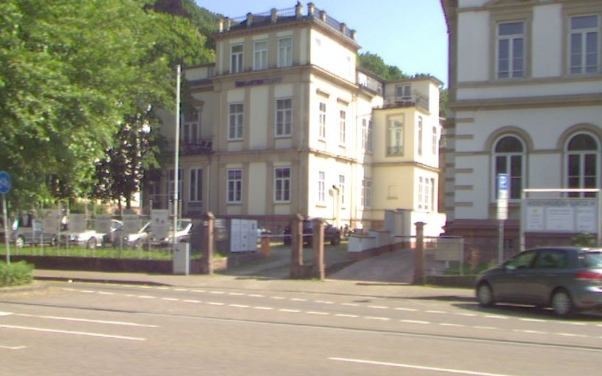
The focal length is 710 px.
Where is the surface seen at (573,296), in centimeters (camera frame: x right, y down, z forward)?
(552, 217, 1520)

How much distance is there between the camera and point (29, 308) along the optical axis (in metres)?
13.9

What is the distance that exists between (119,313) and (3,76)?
25.0 ft

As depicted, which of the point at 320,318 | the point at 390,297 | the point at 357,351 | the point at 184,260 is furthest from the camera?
the point at 184,260

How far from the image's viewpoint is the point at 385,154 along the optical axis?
54.0 metres

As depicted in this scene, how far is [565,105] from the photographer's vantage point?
89.3ft

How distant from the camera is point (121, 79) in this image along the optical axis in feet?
66.5

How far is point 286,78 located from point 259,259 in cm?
1866

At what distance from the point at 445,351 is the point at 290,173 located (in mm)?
35539

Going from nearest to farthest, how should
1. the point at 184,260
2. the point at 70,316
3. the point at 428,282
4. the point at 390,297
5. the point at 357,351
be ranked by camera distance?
the point at 357,351, the point at 70,316, the point at 390,297, the point at 428,282, the point at 184,260

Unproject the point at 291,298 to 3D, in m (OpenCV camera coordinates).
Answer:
(-0.27, 2.76, 18.22)

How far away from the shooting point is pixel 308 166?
44731 mm

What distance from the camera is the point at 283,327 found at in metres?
11.9

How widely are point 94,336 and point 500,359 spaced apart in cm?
559

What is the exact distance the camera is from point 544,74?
2760cm

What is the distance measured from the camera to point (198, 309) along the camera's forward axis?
14.5m

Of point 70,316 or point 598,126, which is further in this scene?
point 598,126

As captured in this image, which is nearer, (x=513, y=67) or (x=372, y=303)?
(x=372, y=303)

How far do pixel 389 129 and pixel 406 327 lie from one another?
42.4 metres

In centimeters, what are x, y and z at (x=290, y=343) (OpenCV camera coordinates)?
(-16, 213, 1003)

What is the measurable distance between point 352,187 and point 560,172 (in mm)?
24279

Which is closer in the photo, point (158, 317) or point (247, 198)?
point (158, 317)

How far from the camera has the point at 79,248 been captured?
89.4ft
